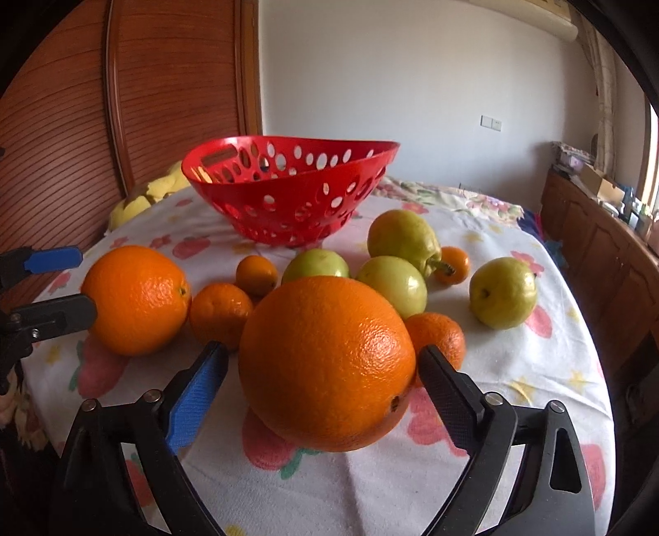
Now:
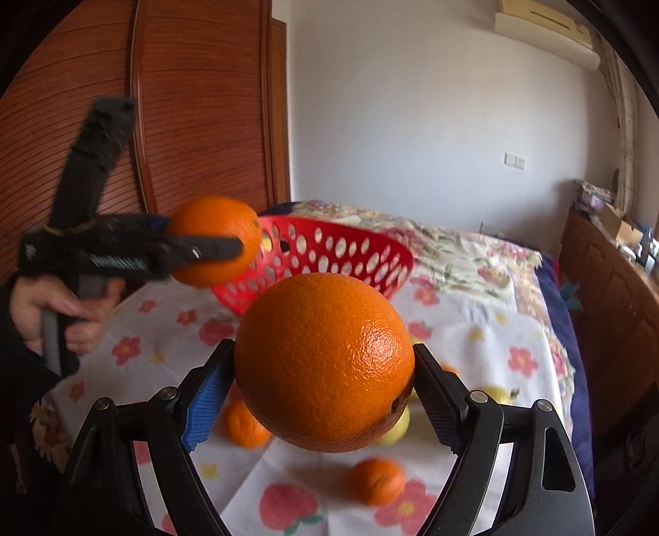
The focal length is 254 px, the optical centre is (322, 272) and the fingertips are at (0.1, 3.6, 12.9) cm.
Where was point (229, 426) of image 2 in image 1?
[199, 313]
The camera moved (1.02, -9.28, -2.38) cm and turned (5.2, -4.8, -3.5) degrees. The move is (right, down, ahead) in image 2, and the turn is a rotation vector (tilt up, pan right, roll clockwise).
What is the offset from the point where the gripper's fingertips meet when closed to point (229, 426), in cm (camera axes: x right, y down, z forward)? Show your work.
Match in image 1: (199, 313)
Lens distortion: too large to triangulate
Estimated depth ≈ 17.1 cm
Right of the camera ≈ -7.7 cm
Down from the camera ≈ 12.7 cm
From the fingertips = (right, down, depth) - fingertips = (-7.7, 12.7, 17.1) - (0.1, 3.6, 12.9) = (-7.8, 9.1, 4.2) cm
Between the fingers? no
